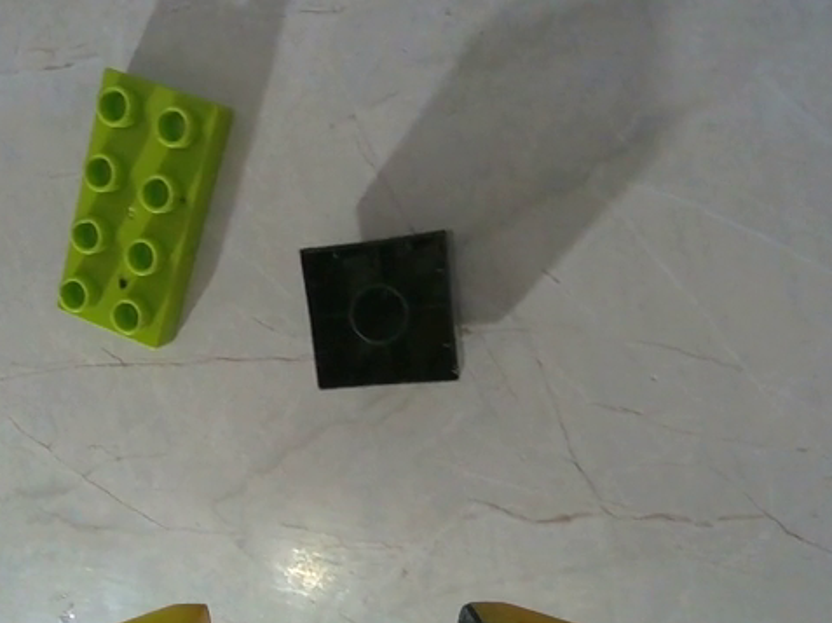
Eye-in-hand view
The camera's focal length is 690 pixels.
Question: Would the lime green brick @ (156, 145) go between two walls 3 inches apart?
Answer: yes

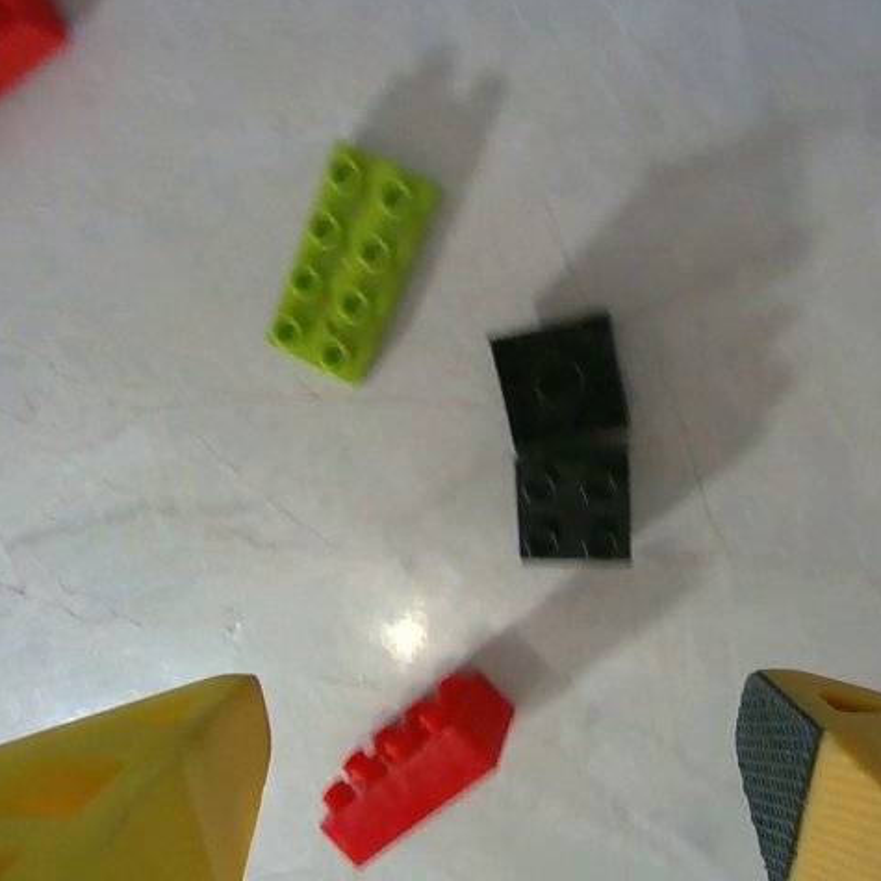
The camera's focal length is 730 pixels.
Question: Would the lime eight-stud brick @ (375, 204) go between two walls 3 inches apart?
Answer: yes

